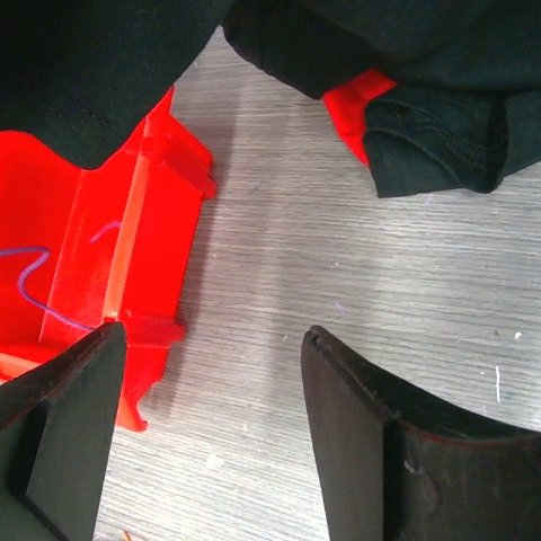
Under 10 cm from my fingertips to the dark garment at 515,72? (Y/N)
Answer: N
